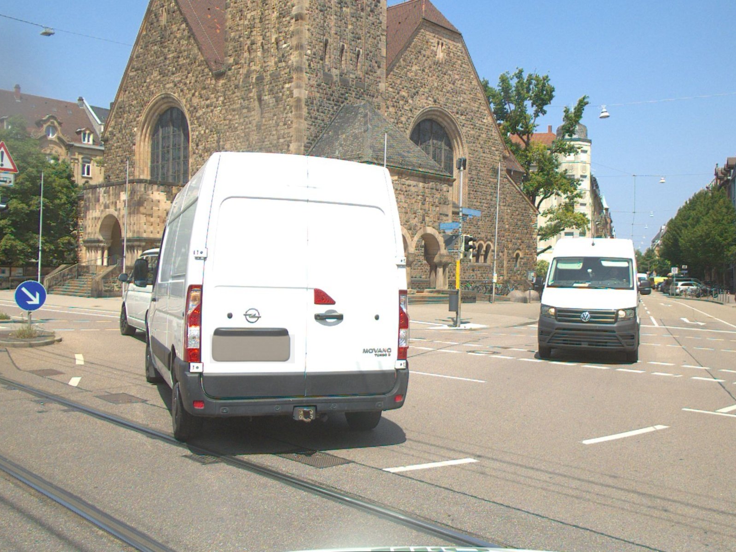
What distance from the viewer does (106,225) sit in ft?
162

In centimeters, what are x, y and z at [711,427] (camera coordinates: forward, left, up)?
(789, -369, -156)

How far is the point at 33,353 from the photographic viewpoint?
13.7 meters

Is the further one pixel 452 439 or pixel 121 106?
pixel 121 106

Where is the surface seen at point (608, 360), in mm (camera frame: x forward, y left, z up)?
(14691, -4797, -1605)

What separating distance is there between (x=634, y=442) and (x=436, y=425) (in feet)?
6.43

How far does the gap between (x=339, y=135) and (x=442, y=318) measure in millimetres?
15433

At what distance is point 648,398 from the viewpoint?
9.87 metres

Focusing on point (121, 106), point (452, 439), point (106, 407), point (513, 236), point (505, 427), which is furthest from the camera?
point (513, 236)

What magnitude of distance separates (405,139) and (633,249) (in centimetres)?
2690

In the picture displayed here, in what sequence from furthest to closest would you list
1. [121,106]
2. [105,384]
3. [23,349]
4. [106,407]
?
1. [121,106]
2. [23,349]
3. [105,384]
4. [106,407]

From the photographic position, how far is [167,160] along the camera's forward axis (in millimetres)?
51606

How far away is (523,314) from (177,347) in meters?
25.9

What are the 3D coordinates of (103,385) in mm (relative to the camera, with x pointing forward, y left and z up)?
(10201, 3590, -1414)

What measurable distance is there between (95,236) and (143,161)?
21.7ft

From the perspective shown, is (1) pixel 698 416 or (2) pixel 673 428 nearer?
(2) pixel 673 428

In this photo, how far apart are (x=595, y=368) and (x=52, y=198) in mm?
52205

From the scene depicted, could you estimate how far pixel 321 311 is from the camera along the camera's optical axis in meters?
6.26

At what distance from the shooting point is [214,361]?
601 centimetres

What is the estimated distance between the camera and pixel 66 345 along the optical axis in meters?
15.1

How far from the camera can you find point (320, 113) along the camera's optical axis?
42.2 m

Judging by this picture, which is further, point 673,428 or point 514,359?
point 514,359

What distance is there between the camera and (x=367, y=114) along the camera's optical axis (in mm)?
41268
